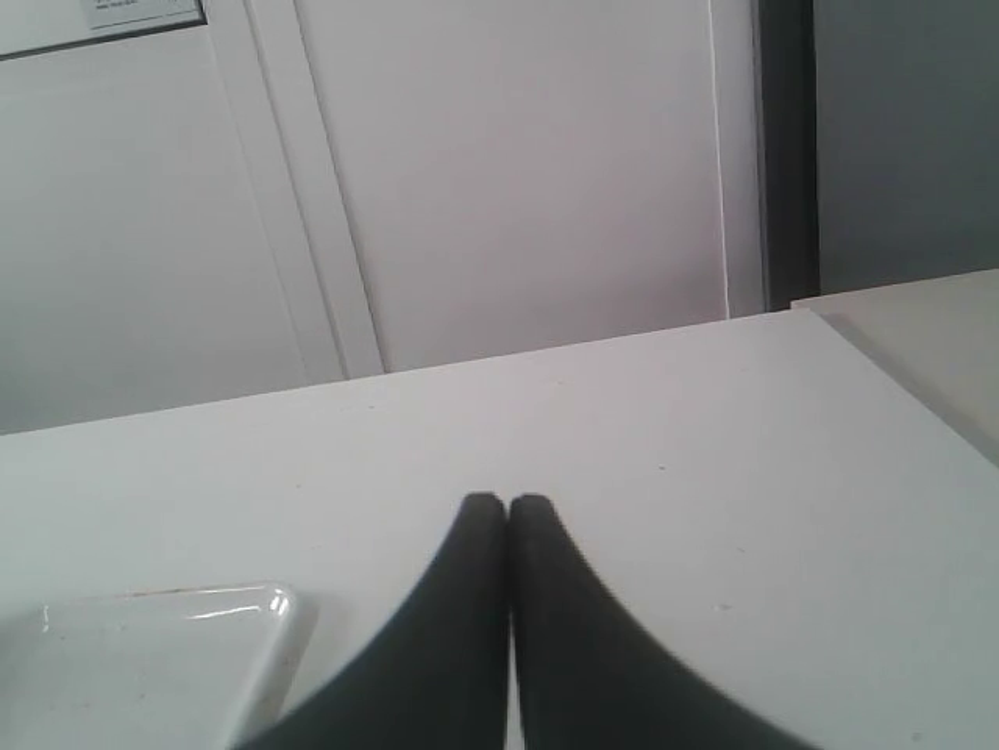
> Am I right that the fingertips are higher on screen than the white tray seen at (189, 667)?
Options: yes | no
yes
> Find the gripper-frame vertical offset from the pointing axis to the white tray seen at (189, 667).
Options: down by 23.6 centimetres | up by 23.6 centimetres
down by 23.6 centimetres
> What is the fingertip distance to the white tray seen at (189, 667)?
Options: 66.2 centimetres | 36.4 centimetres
36.4 centimetres
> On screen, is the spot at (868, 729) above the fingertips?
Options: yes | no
no
